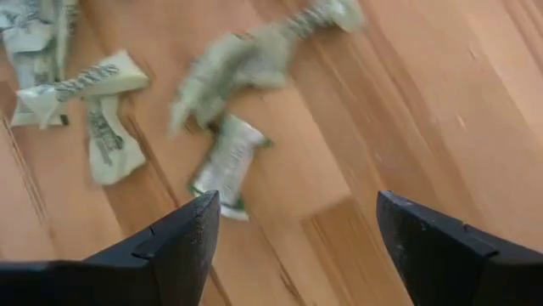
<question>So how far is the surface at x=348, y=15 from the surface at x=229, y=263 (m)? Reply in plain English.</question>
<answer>The distance is about 0.148 meters.</answer>
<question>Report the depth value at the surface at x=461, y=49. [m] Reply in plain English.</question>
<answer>It's 0.133 meters away.</answer>
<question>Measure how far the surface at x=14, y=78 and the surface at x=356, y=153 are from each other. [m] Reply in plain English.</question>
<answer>Approximately 0.221 meters.</answer>
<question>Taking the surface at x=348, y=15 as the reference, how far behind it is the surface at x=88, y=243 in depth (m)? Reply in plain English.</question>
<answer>The gap is 0.026 meters.</answer>
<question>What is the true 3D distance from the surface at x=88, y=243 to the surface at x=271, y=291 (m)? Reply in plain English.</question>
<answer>Roughly 0.117 meters.</answer>
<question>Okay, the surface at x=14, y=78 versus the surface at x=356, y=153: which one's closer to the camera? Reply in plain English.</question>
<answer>The surface at x=356, y=153 is closer.</answer>
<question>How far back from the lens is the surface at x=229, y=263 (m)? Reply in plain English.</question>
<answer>The surface at x=229, y=263 sits about 0.152 meters away.</answer>
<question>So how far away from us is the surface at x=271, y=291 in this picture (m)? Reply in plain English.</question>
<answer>Its depth is about 0.148 meters.</answer>
